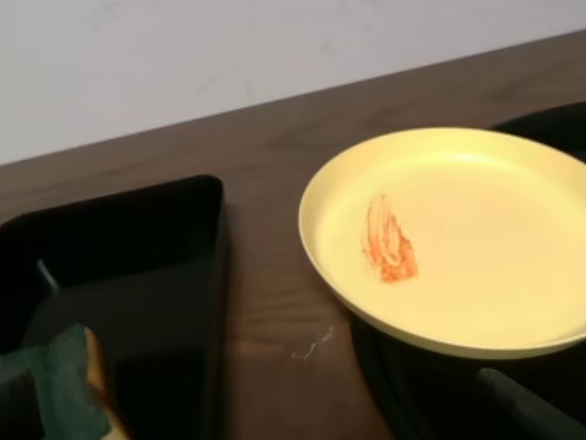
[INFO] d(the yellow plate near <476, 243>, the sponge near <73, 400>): 240mm
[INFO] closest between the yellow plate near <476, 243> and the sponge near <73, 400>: The sponge
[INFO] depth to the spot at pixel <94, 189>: 544mm
